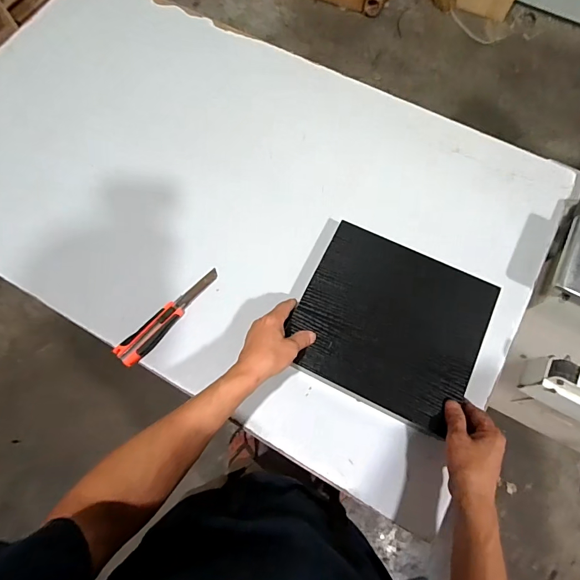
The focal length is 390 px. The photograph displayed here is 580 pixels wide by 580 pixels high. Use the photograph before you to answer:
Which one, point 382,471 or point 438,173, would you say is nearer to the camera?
point 382,471

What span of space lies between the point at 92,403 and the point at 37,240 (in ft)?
3.186

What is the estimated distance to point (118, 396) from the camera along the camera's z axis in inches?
59.61

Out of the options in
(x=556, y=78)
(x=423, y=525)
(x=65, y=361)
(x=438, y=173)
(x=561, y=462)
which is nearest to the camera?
(x=423, y=525)

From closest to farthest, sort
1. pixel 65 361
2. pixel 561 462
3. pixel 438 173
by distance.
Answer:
1. pixel 438 173
2. pixel 561 462
3. pixel 65 361

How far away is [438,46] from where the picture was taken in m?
2.240

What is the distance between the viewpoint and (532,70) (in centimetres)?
212.3

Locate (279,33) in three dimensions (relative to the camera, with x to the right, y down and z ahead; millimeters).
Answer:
(-58, -1437, 2201)

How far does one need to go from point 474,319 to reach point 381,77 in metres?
1.908

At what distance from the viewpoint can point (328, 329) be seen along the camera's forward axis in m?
0.599

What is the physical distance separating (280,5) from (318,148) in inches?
76.73

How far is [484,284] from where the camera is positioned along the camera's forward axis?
61.0 cm

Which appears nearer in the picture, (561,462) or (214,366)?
(214,366)

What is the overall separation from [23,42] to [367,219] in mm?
847

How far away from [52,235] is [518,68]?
95.04 inches

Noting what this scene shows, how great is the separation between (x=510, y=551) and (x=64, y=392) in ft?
5.835

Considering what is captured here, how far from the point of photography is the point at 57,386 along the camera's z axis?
155.6 centimetres

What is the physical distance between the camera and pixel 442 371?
577mm

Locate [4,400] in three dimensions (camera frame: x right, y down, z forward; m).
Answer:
(-1.143, 0.445, 1.553)

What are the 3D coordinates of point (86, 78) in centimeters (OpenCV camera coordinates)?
(-43.1, -44.6, 82.6)

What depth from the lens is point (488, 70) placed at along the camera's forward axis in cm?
211.8

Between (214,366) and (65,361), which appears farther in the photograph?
(65,361)

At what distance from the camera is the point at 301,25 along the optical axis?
221.4 cm
